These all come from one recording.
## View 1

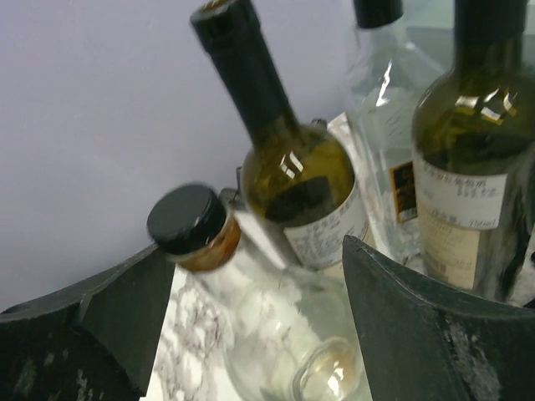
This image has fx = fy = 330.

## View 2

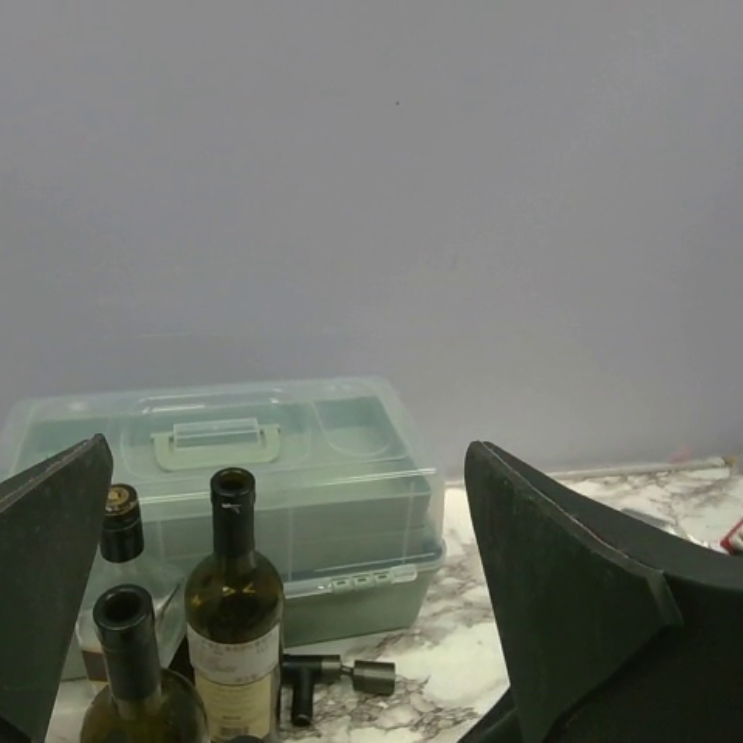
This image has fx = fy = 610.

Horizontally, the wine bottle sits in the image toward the left.
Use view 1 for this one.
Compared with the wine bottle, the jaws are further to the left in the image.
